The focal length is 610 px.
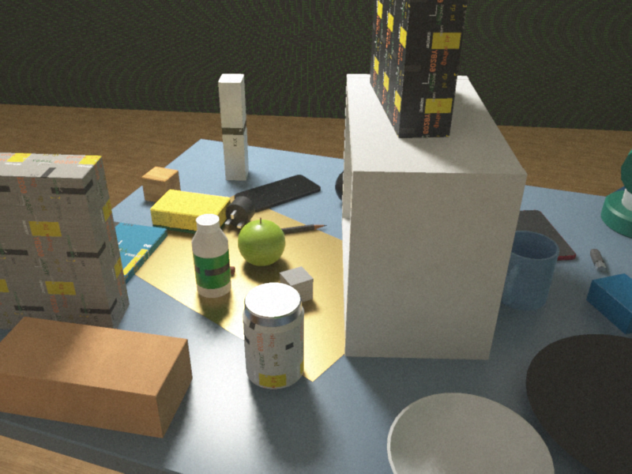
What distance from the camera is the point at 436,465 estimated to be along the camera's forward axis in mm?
616

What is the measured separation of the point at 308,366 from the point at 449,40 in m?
0.405

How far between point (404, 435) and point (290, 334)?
0.158 metres

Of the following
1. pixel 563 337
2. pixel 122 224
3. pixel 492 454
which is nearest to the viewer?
pixel 492 454

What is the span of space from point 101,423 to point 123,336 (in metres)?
0.095

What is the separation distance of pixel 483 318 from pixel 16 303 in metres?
0.577

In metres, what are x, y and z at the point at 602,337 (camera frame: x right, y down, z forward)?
(0.358, 0.126, 0.764)

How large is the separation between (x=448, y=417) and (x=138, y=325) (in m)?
0.410

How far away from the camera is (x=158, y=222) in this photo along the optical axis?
1.005m

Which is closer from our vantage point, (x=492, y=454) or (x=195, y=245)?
(x=492, y=454)

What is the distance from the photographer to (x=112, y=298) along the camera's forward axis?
77.6cm

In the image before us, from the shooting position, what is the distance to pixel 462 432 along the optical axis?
647mm

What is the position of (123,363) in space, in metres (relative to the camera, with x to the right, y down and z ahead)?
(-0.206, 0.135, 0.654)

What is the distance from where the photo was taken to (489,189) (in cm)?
63.2

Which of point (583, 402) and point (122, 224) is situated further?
point (122, 224)

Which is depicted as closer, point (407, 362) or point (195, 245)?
point (407, 362)

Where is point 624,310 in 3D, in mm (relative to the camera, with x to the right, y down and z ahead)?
(399, 95, 790)

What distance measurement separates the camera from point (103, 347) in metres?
0.674

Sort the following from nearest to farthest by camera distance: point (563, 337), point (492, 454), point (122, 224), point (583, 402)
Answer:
point (492, 454), point (583, 402), point (563, 337), point (122, 224)

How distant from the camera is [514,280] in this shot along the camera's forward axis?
790mm

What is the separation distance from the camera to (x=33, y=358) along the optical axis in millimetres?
659

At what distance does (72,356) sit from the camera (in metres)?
0.662

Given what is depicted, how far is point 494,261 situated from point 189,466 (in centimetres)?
39.0
